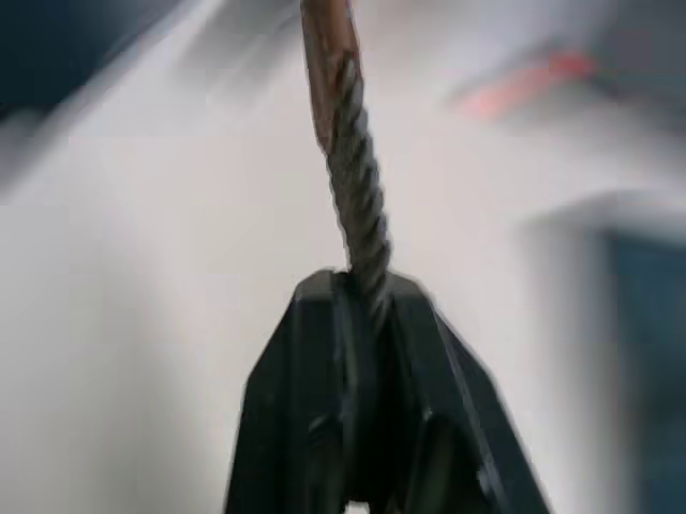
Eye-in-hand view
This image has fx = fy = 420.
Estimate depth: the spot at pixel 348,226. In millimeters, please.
Depth: 73 mm.

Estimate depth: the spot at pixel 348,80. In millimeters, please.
Depth: 67 mm.

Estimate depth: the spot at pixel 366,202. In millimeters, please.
Depth: 71 mm.

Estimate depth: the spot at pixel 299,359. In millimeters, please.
Depth: 59 mm.

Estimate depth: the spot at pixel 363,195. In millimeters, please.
Depth: 70 mm.

